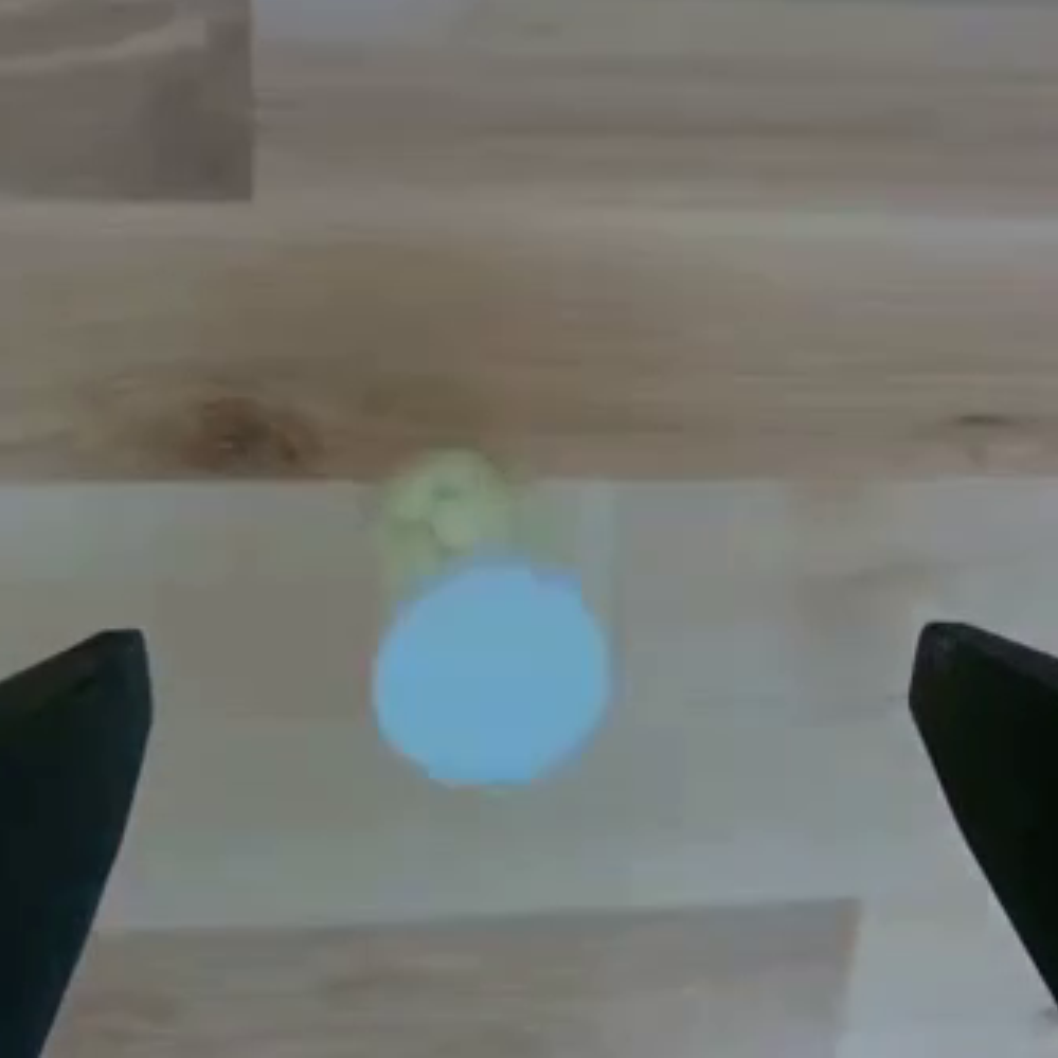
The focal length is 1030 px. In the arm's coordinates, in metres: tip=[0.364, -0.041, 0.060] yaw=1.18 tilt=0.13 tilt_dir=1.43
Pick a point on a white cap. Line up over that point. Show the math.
White cap: at (494, 671)
Spot straight below the gripper: (528, 663)
Gap right in the image ~ -0.004 m
Gap up in the image ~ -0.002 m
Image right, in the arm's axes = (cos(yaw), sin(yaw)) = (cos(1.18), sin(1.18)) = (0.381, 0.925)
Image up, in the arm's axes = (-sin(yaw), cos(yaw)) = (-0.925, 0.381)
Move = gap right * image right + gap up * image up = -0.004 * (0.381, 0.925) + (-0.002) * (-0.925, 0.381) = (0.000, -0.004) m
Goal = tip + move = (0.364, -0.041) + (0.000, -0.004) = (0.364, -0.045) m
Length of the move = sqrt(0.000**2 + (-0.004)**2) = 0.004 m
Lined up before moving (within 0.02 m)? 0.004 < 0.02, so yes
